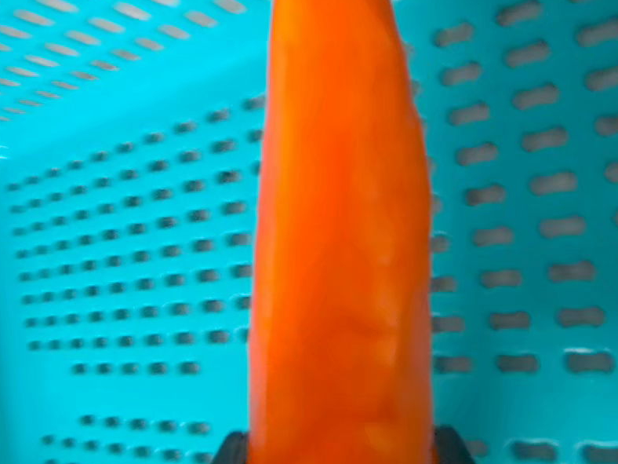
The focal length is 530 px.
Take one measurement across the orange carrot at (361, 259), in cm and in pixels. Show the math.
Physical size ≈ 2.5 cm
Edge pixels: (256, 259), (428, 259)
Apparent size = 428 − 256 = 172 px
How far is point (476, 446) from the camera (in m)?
0.126
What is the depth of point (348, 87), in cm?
7.5
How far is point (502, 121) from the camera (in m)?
0.121
